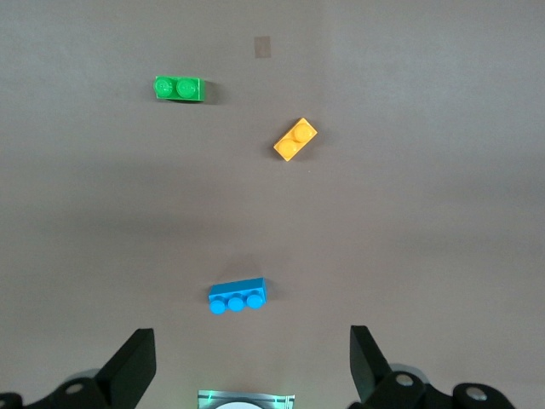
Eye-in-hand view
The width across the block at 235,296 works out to 2.1 inches.
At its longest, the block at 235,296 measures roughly 3.9 inches.
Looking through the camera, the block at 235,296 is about 22.0 inches away.
